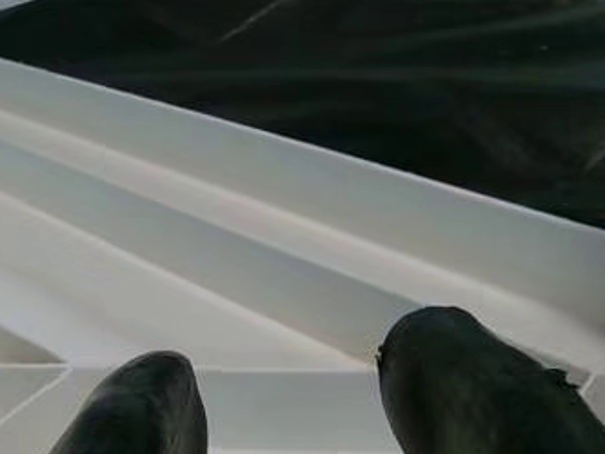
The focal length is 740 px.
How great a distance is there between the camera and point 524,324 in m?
0.211

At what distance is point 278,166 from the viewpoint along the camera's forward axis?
253 millimetres

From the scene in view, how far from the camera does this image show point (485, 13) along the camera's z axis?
0.384 m

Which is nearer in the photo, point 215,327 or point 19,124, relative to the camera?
point 215,327

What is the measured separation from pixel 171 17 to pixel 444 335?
1.144 feet

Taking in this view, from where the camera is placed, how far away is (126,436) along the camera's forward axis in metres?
0.070

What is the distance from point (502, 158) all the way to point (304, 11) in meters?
0.166

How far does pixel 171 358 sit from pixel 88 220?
0.183 m

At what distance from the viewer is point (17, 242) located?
0.266 metres

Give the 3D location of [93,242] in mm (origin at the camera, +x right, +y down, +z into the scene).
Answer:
(-74, 5, 261)

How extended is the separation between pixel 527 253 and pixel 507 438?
0.147 m

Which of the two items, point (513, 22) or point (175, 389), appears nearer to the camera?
point (175, 389)

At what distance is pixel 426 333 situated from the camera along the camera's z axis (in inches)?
3.67

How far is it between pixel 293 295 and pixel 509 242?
62 mm

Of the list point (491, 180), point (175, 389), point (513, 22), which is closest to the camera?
point (175, 389)

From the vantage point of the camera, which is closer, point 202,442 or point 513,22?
point 202,442

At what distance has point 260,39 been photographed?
38.8 centimetres

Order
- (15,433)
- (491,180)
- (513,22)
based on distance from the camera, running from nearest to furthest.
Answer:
(15,433) → (491,180) → (513,22)

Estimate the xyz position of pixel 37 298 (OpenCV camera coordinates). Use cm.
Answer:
(-8.7, 2.4, 23.8)

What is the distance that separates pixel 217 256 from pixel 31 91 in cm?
15.1

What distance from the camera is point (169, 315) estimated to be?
0.226m

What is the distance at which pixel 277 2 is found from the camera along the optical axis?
1.349 feet

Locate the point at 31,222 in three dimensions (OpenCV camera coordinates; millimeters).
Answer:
(-103, -2, 276)
